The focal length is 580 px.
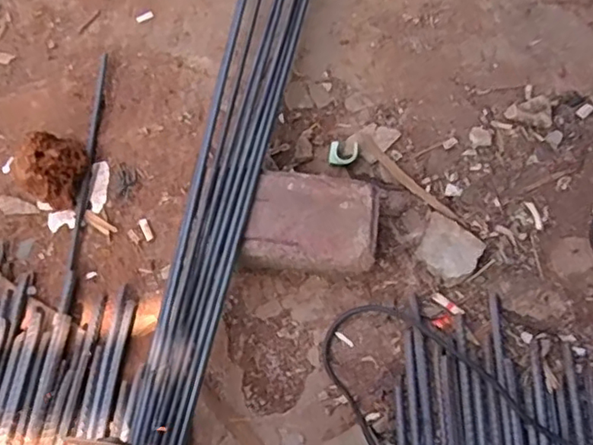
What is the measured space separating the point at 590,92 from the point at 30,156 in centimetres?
64.1

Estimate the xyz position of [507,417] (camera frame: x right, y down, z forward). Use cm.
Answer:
(20.5, 19.0, 55.7)

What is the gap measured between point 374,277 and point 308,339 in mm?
100

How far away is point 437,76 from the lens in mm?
719

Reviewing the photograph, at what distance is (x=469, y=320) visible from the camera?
1.993 feet

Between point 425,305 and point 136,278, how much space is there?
1.053 ft

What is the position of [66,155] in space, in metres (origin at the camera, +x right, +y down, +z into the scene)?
(-0.256, -0.075, 0.645)

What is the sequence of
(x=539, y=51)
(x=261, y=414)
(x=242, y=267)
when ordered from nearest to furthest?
(x=261, y=414) < (x=242, y=267) < (x=539, y=51)

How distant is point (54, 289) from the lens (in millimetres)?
645

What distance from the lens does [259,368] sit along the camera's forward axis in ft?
2.00

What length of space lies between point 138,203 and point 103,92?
0.16m

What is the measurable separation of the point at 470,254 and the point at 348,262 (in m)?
0.14

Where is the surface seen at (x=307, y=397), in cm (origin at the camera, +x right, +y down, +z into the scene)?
(1.2, 17.9, 58.7)

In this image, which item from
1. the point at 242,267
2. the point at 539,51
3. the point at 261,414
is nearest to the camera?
the point at 261,414

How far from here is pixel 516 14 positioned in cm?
73.9

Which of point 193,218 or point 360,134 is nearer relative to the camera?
point 193,218

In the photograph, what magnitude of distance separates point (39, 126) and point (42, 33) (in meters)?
0.14

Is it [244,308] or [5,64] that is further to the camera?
[5,64]

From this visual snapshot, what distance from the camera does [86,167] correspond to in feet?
2.19

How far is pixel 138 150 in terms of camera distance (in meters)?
0.70

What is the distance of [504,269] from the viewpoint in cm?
62.6

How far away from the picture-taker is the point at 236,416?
578 millimetres
